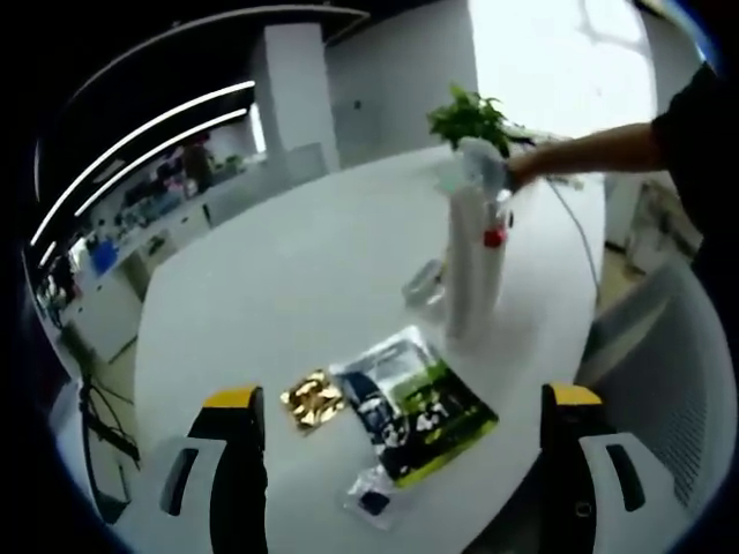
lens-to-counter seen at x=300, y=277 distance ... 428 millimeters
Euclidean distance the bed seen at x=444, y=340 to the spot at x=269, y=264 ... Not visible
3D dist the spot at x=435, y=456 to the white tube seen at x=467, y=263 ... 174 millimeters
